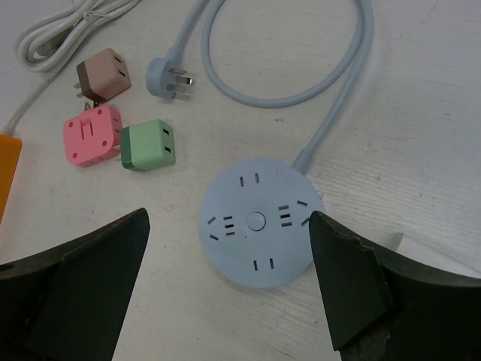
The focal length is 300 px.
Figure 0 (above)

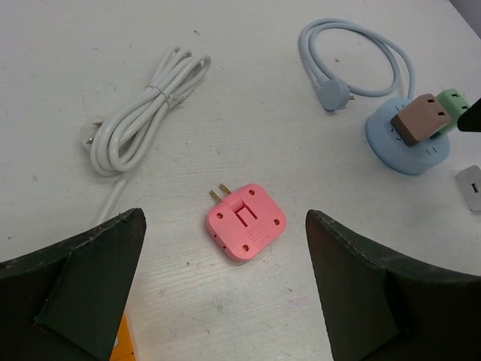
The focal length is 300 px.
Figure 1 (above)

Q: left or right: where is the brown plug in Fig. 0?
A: Left.
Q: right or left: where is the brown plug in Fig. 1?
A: Right.
